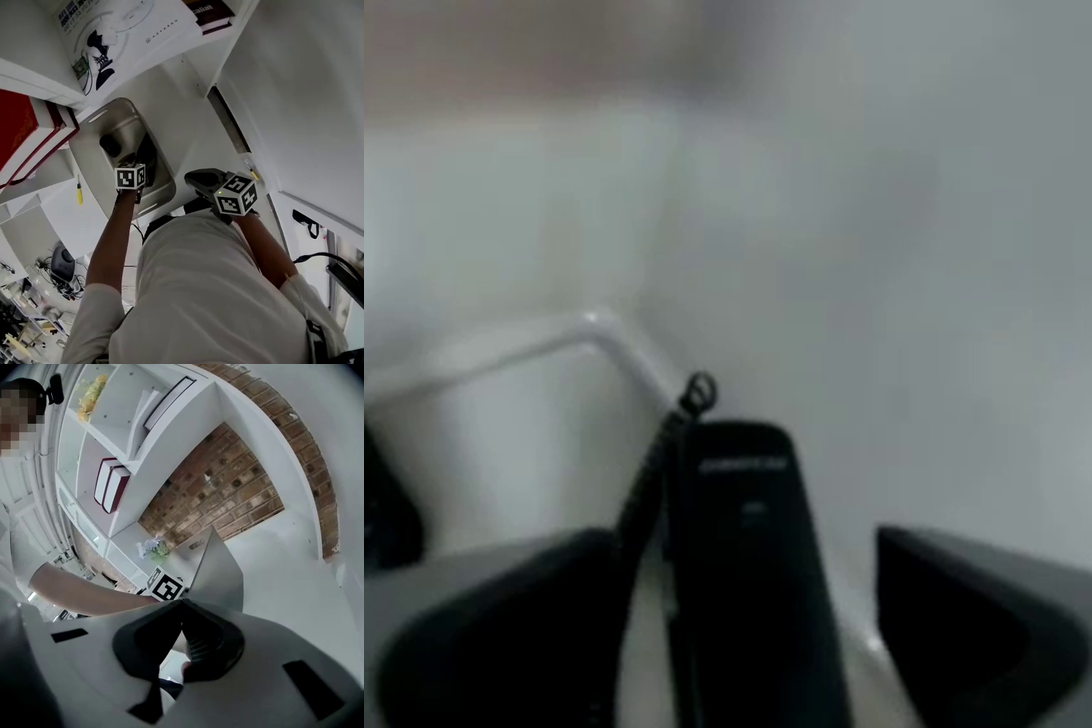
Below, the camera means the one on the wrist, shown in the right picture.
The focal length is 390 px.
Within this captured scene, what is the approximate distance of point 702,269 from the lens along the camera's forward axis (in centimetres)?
17.9

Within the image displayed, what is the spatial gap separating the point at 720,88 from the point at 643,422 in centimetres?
16.7

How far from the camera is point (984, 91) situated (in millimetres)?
72

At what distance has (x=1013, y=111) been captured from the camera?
7.0 cm

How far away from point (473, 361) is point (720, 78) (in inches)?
7.53

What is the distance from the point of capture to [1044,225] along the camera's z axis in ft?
0.247

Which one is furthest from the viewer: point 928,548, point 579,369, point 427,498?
point 579,369

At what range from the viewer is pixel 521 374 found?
0.207m

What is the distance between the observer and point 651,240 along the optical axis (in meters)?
0.199

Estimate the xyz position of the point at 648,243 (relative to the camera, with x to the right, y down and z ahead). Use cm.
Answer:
(-4.3, -6.5, 20.1)

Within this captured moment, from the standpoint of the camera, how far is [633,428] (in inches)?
8.20

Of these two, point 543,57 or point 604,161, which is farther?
point 604,161

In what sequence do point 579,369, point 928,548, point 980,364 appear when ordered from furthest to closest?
point 579,369, point 980,364, point 928,548

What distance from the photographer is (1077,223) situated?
0.226 feet

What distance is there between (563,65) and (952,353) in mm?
188

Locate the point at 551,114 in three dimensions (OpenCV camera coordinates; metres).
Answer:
(-0.081, -0.110, 0.146)

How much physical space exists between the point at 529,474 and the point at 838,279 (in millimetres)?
166

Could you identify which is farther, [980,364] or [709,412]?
[709,412]

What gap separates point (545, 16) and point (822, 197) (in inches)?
5.23

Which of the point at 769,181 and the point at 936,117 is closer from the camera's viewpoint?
the point at 936,117

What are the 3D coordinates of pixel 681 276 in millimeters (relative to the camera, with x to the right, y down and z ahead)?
(-24, -44, 192)

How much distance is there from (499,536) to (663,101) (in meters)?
0.208

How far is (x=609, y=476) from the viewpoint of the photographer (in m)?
0.188
